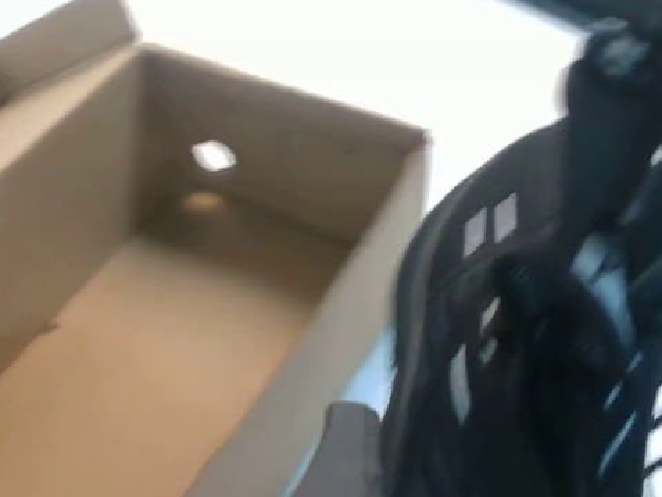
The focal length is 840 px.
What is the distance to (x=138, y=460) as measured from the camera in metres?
0.497

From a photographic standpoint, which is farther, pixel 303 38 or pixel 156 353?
pixel 303 38

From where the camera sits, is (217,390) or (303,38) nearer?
(217,390)

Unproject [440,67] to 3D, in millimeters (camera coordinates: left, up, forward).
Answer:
(-94, 156, 743)

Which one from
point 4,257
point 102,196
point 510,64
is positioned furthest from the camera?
point 510,64

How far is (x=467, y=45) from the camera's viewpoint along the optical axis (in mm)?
763

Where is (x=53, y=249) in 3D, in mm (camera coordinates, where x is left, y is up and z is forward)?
(182, 0, 549)

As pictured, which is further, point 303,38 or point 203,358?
point 303,38

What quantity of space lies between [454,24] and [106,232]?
0.383 metres

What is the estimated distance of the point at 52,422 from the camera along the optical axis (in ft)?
1.692

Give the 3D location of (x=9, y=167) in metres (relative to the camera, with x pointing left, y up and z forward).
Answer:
(0.189, 0.048, 0.496)

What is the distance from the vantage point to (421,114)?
702mm

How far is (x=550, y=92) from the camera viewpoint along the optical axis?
714 mm

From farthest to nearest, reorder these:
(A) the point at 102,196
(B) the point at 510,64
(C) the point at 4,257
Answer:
(B) the point at 510,64, (A) the point at 102,196, (C) the point at 4,257

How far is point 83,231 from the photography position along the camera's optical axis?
0.571 metres

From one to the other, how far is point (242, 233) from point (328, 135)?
0.392 feet

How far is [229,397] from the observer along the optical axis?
52.4cm

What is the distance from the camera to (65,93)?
1.822 ft

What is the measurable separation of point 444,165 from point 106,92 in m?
0.261

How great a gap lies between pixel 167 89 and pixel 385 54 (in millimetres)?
248

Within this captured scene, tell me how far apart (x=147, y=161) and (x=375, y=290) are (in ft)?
0.688

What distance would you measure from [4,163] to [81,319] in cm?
12.5

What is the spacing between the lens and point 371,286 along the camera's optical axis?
0.496 metres
